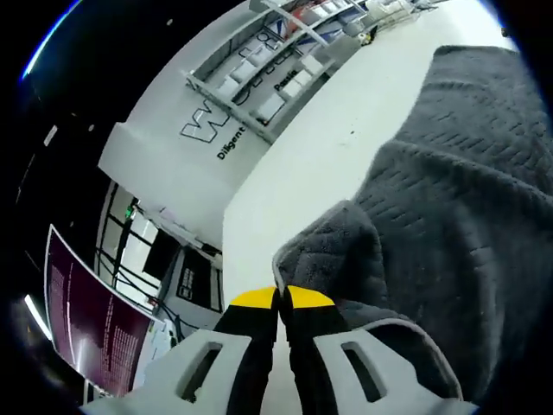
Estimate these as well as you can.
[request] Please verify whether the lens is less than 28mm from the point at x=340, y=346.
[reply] no
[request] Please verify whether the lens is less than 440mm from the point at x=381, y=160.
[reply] yes
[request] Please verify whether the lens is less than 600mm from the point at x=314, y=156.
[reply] yes
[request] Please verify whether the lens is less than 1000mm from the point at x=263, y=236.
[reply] yes
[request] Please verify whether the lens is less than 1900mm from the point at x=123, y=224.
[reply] no
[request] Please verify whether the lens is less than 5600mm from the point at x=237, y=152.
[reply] yes
